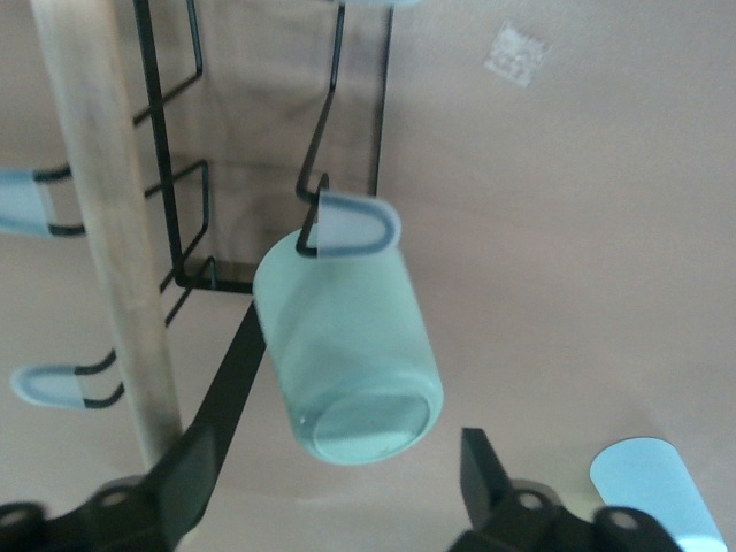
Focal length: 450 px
From the fingertips, the distance to the mint green cup at column 349, row 347 comes to 3.4 centimeters.
